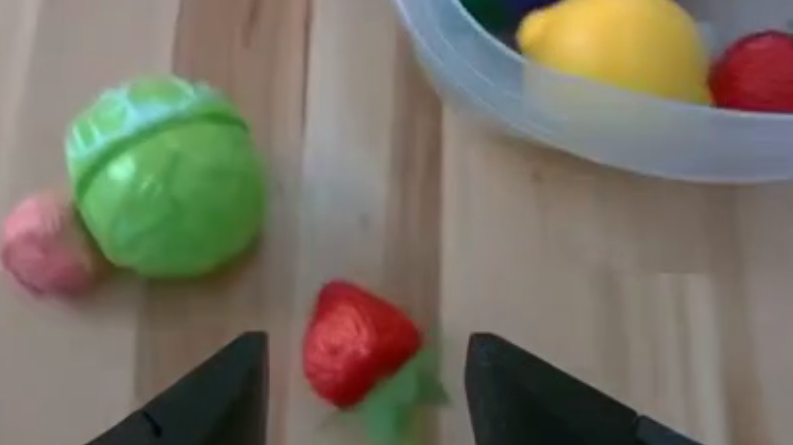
- which way from the gripper is the green cabbage @ 166,176 in the image, left or right?
- Left.
- To put the green cabbage @ 166,176 where the red strawberry @ 358,346 is, should it go right or left in the photo?
- Right.
- The green cabbage @ 166,176 is the goal: which vertical direction on screen gets the red strawberry @ 358,346 there?
- Up.
